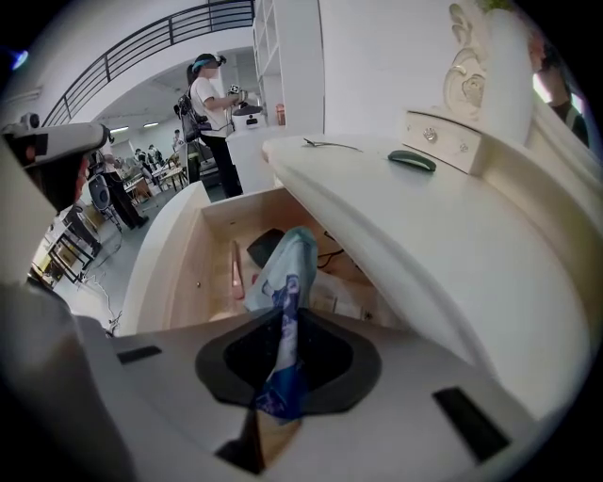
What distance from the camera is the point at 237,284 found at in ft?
0.616

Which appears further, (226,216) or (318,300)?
(226,216)

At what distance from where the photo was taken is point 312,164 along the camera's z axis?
130mm

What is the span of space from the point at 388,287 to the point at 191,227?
8.57 inches

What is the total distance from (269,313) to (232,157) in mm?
924

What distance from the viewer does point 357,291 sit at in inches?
6.65

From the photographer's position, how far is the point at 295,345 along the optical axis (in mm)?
89

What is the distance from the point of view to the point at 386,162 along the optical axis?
5.20 inches

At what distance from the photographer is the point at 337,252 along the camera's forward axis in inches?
8.35

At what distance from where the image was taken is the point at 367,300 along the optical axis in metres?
0.158

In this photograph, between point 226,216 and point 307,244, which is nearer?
point 307,244

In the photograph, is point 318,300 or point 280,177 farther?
point 318,300

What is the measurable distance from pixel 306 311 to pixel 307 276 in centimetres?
3.2

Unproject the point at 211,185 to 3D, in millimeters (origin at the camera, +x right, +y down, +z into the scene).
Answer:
(-1362, -878, 2033)

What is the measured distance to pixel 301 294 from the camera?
107 millimetres

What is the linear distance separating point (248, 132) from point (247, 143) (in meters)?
0.099

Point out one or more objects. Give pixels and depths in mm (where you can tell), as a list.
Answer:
- blue-and-white packet [288, 260]: 126 mm
- open drawer [173, 253]: 121 mm
- table [443, 264]

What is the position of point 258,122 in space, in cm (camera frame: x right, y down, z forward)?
(-54.2, -172.4, 170.8)
